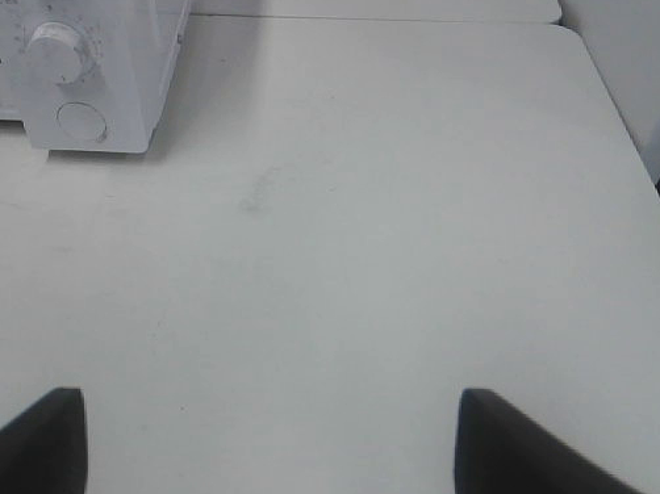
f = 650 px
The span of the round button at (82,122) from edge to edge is 37mm.
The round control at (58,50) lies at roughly 437mm from the camera.
